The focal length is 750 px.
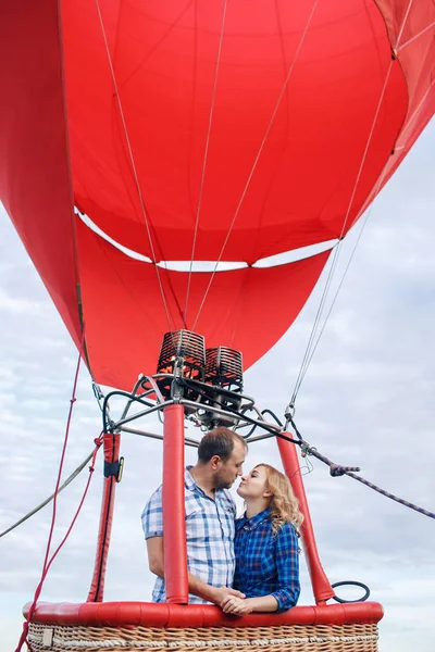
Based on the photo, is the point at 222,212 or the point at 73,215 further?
the point at 222,212

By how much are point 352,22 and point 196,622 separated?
3895mm

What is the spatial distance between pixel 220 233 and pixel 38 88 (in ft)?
6.87

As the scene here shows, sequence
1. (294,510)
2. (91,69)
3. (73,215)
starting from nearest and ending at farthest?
(294,510) → (73,215) → (91,69)

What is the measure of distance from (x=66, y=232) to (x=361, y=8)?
2.70 meters

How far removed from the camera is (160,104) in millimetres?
4562

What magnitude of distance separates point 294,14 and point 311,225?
1.34 meters

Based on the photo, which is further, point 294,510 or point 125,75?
point 125,75

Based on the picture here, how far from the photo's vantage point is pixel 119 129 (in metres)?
4.52

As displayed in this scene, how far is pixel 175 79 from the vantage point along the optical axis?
4.57 metres

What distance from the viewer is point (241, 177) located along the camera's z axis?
4.74m

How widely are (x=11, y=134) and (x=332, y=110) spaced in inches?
89.9

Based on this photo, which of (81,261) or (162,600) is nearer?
(162,600)

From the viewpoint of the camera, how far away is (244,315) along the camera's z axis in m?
5.21

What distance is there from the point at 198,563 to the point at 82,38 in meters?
3.23

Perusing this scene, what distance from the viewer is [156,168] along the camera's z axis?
4.62 metres

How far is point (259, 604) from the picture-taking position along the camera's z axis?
2.06 metres

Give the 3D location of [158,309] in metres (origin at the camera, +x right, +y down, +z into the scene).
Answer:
(-0.39, -0.11, 4.96)

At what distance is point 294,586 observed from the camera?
2104 mm

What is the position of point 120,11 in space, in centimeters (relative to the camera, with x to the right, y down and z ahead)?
(-57, -186, 443)

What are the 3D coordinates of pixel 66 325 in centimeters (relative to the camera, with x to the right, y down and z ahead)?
(-89, 0, 443)

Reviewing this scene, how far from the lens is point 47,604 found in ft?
7.16

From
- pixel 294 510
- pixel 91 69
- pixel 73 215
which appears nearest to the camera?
pixel 294 510
